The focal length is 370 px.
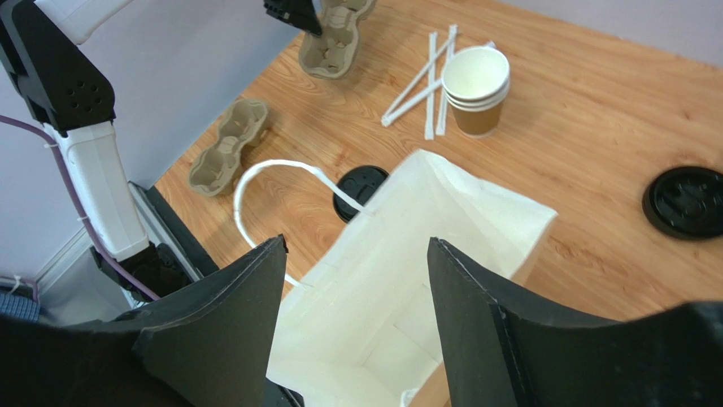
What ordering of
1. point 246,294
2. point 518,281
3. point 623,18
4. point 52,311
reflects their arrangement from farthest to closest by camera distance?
point 52,311 → point 623,18 → point 518,281 → point 246,294

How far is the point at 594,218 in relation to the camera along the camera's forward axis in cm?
47.8

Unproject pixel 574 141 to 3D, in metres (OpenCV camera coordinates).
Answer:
(0.317, -0.088, 0.527)

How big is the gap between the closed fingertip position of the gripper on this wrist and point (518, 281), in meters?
0.15

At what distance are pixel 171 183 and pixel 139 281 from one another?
0.926ft

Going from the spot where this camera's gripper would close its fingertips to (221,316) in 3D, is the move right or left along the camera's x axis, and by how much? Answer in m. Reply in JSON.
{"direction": "left", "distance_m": 0.030}

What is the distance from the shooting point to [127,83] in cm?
69.5

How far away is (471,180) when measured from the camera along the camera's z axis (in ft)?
0.90

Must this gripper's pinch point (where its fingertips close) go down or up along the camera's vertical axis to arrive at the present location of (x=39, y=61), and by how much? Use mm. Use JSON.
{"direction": "up", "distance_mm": 158}

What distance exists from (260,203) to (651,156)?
1.980ft

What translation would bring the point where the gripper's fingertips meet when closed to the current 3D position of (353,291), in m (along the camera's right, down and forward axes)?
(-0.003, 0.068, 0.198)

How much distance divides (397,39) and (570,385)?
751mm

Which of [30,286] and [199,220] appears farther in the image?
[30,286]

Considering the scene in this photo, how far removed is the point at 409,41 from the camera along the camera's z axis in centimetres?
70.7

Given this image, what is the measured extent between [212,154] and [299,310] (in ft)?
1.67

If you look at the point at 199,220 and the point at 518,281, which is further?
the point at 199,220

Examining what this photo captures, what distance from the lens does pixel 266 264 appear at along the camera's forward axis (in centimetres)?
11.8

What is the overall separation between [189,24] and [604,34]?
2.435 feet

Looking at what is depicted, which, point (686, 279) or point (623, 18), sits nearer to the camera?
point (686, 279)

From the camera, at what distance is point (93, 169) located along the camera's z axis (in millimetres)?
440

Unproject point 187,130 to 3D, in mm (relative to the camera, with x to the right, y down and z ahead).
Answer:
(-388, -165, 833)

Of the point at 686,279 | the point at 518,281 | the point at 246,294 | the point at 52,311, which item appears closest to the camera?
the point at 246,294

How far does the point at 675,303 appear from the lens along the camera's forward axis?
0.41 metres

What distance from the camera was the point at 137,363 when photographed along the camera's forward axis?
53 mm

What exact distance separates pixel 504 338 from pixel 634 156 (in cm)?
55.5

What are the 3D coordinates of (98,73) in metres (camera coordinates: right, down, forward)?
(-0.286, -0.143, 0.398)

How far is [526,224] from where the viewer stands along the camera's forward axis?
275 millimetres
